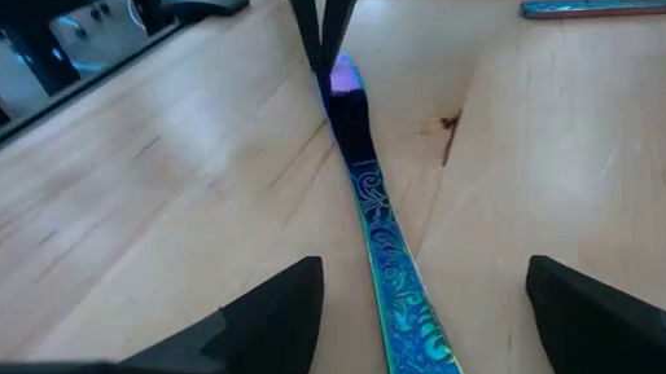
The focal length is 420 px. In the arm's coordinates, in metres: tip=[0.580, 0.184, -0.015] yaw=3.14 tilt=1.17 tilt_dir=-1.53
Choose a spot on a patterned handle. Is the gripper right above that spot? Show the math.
Patterned handle: pixel (411, 316)
Where the gripper would land: (430, 275)
Offset right in the image ≈ -0.005 m
Offset up in the image ≈ -0.016 m
Image right, in the arm's axes = (cos(yaw), sin(yaw)) = (cos(3.14), sin(3.14)) = (-1.000, 0.002)
Image up, in the arm's axes = (-sin(yaw), cos(yaw)) = (-0.002, -1.000)
Move = offset right · image right + offset up · image up = -0.005 · (-1.000, 0.002) + (-0.016) · (-0.002, -1.000) = (0.005, 0.016) m
Target = tip + move = (0.580, 0.184) + (0.005, 0.016) = (0.585, 0.200) m
Length of the move = √(0.005² + 0.016²) = 0.017 m
Lined up (within 0.02 m)? 0.017 < 0.02, so yes
